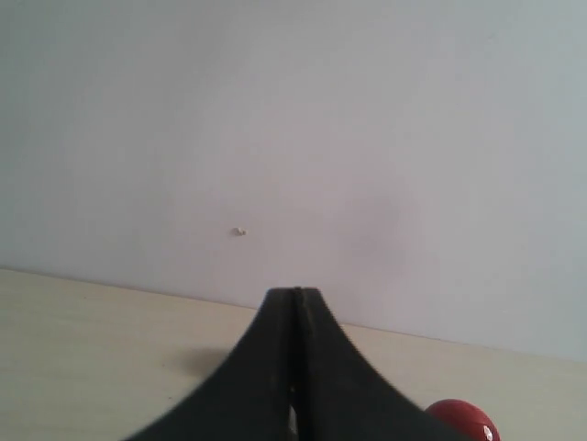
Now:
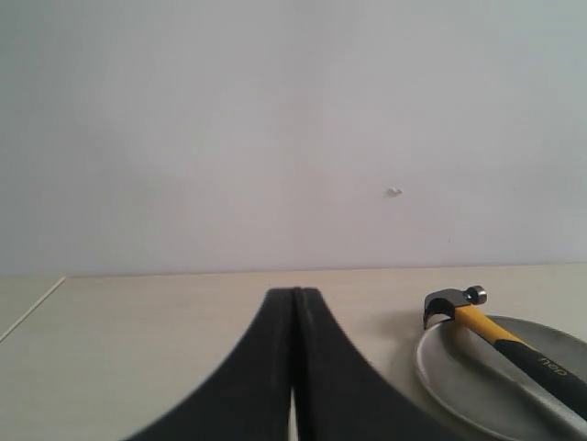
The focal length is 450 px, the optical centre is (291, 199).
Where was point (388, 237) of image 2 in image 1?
[222, 273]
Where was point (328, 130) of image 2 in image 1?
[191, 157]
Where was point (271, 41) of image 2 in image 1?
[157, 56]
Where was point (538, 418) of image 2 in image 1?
out of view
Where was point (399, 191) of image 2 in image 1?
[243, 232]
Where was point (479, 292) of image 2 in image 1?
hidden
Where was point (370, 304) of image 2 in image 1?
[186, 337]
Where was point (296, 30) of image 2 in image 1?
[185, 55]
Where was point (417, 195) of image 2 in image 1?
[258, 240]
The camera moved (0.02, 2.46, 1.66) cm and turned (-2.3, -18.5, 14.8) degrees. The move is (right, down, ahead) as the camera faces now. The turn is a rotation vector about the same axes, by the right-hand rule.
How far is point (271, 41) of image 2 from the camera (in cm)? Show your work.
In image 1: (157, 56)
Lens distortion: small
Corrected for the turn = (157, 56) rotated by (2.3, 18.5, -14.8) degrees = (271, 63)
Disparity in y = 63 - 41 = 22 px
Pixels from centre = 63 - 199 = -136 px
Depth = (focal length * move down - pixels from centre * move ahead) / disparity = (450 * 2.46 - (-136) * 1.66) / 22 = (1107 - (-225.76)) / 22 = 1332.76 / 22 = 60.6 cm
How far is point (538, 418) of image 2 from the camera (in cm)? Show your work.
In image 1: out of view, so can't triangulate
Depth by eye ≈ 41.0 cm
